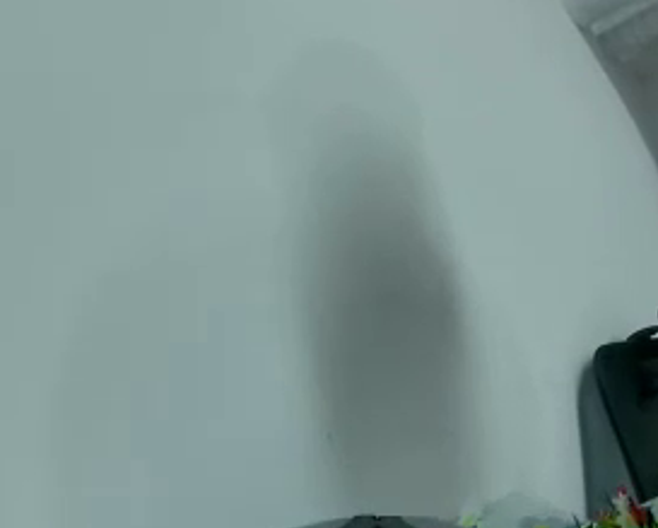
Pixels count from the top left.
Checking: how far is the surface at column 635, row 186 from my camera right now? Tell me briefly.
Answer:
Along the camera's viewing axis, the surface at column 635, row 186 is 85 centimetres out.
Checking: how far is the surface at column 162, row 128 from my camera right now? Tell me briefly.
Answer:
Along the camera's viewing axis, the surface at column 162, row 128 is 38 centimetres out.
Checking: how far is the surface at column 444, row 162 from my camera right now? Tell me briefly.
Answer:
Along the camera's viewing axis, the surface at column 444, row 162 is 53 centimetres out.
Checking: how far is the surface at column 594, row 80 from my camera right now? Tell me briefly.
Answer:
Along the camera's viewing axis, the surface at column 594, row 80 is 86 centimetres out.
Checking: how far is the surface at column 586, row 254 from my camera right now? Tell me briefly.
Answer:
Along the camera's viewing axis, the surface at column 586, row 254 is 66 centimetres out.
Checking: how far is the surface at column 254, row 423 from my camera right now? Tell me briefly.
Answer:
Along the camera's viewing axis, the surface at column 254, row 423 is 35 centimetres out.
